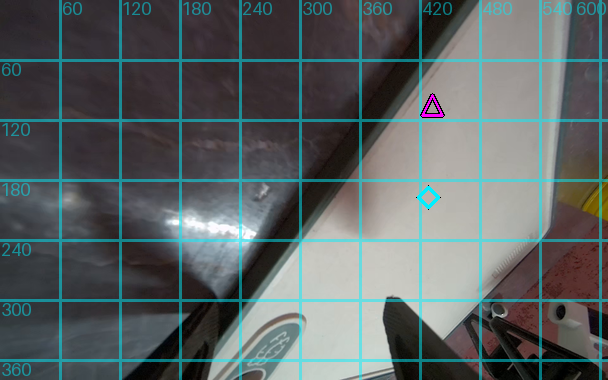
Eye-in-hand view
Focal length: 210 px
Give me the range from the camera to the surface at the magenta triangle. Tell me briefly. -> About 0.088m from the camera.
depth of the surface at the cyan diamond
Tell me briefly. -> Estimated at 0.117m.
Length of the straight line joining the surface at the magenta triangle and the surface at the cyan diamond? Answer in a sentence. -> They're about 0.050m apart.
